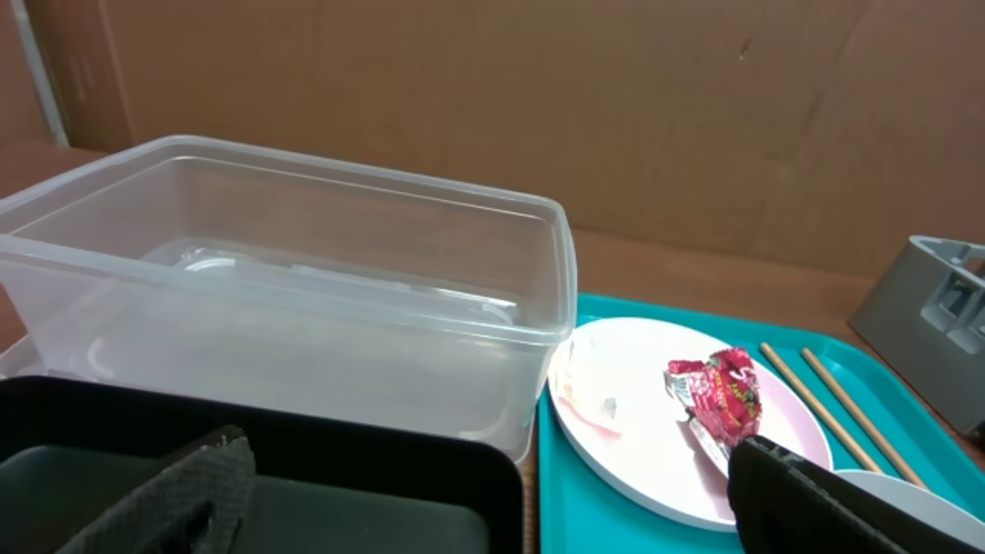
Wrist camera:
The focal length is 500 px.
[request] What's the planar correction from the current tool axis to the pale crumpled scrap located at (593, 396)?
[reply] 6.9 cm to the right and 15.5 cm down
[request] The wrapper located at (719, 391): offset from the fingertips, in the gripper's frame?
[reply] 15.1 cm to the right, 14.4 cm down and 19.7 cm forward
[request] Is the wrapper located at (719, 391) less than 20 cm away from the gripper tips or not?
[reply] No
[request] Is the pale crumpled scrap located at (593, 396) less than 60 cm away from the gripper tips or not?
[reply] Yes
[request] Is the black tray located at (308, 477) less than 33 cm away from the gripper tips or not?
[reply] Yes
